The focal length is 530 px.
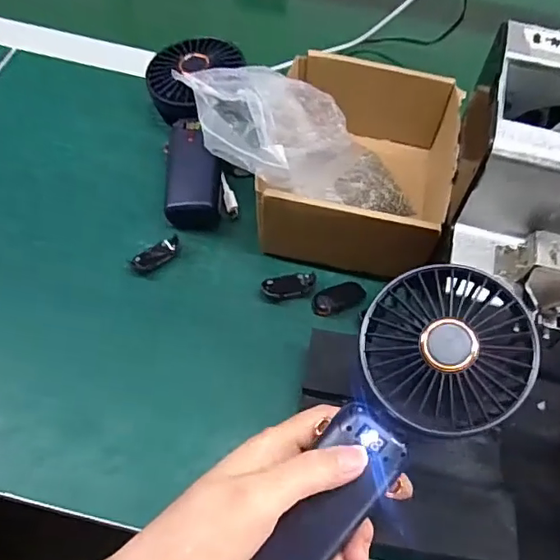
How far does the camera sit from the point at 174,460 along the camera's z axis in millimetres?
332

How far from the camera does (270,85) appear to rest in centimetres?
41.1

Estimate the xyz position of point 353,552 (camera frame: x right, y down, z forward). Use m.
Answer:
(0.036, 0.134, 0.243)

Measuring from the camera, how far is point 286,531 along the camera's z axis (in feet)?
0.77

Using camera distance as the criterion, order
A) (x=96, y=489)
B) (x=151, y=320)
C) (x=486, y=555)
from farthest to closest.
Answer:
(x=151, y=320)
(x=96, y=489)
(x=486, y=555)

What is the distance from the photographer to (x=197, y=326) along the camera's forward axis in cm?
39.4

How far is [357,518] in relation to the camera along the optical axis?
0.24 m

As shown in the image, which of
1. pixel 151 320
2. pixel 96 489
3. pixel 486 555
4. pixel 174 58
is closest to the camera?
pixel 486 555

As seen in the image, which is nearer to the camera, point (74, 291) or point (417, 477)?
point (417, 477)

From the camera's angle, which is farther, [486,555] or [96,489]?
[96,489]

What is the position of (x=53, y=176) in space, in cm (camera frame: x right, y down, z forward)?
(-19.9, -8.9, 49.0)

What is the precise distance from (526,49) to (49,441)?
40.0cm

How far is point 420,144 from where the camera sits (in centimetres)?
51.3

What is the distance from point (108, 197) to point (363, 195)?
0.22 meters

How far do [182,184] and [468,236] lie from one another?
229 mm

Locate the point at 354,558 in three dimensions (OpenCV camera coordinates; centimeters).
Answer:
(3.6, 13.6, 24.1)

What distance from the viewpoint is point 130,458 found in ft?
1.11

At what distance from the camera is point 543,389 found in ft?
1.20

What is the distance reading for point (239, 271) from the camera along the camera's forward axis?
42.6cm

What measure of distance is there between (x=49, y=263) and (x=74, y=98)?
19.1 cm

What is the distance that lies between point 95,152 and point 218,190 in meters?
0.13

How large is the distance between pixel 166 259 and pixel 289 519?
9.84 inches
